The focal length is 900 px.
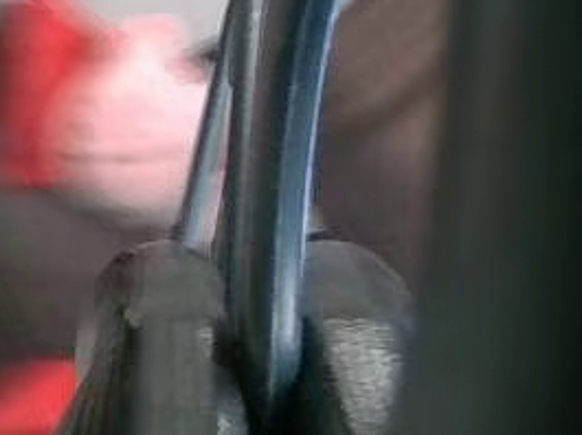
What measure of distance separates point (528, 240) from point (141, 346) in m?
0.029

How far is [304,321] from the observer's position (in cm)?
7.3

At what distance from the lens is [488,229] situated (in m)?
0.061

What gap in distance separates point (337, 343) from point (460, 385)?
1.0 cm

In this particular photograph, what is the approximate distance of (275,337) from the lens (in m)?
0.071

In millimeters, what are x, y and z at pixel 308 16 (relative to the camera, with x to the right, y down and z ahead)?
(1, -15, 68)

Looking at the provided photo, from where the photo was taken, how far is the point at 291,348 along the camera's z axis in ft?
0.233

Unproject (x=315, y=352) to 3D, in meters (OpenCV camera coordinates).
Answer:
(0.002, 0.011, 0.071)

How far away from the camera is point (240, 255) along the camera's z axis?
0.233 ft

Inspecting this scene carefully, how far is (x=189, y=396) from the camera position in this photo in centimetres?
6.5

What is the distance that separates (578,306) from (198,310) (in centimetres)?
2.9

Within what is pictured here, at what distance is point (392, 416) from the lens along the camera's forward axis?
0.070 m

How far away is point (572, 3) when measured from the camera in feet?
0.183

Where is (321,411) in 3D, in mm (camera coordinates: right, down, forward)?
(2, 15, 68)

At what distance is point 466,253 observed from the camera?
0.063 meters
